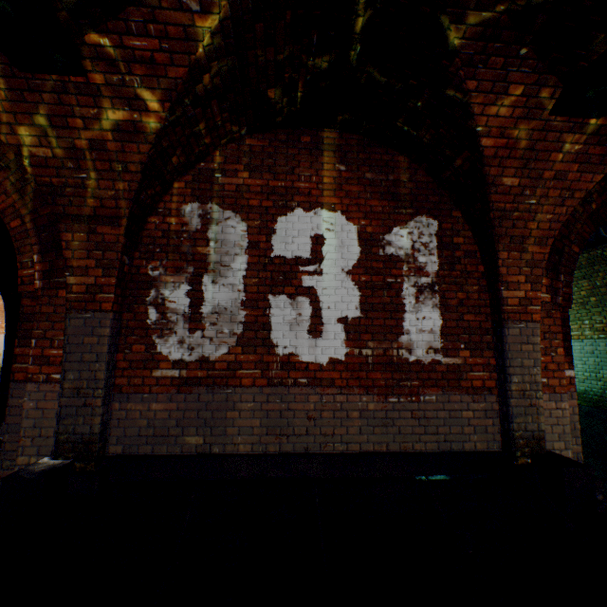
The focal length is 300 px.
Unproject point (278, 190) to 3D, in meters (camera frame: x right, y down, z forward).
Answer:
(-0.32, -1.45, 3.88)

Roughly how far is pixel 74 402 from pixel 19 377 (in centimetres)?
83

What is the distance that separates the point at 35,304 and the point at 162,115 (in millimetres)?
2596

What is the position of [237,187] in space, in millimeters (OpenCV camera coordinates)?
(-834, -1469, 3838)

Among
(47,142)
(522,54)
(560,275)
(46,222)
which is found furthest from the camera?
(560,275)

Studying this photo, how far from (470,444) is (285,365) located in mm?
2445

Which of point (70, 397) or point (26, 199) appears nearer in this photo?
point (70, 397)

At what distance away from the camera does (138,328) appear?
352 cm

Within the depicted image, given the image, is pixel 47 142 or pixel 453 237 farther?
pixel 453 237

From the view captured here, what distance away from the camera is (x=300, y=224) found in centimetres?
384

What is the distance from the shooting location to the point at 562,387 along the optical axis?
3.75m

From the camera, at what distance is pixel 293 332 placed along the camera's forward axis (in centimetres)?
367

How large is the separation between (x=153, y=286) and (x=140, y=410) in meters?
1.41

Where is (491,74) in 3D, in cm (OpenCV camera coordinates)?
(175, -213, 282)

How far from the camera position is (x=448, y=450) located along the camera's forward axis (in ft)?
11.9

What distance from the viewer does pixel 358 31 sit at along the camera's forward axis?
9.06ft

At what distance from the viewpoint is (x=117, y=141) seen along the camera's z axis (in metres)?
3.05

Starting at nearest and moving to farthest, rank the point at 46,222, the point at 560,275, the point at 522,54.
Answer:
the point at 522,54, the point at 46,222, the point at 560,275

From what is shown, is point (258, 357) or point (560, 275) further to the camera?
point (560, 275)

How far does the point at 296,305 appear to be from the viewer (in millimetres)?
3709

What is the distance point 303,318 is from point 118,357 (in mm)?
2167

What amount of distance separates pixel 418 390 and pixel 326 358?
1.19 meters

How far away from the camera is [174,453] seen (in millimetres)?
3387
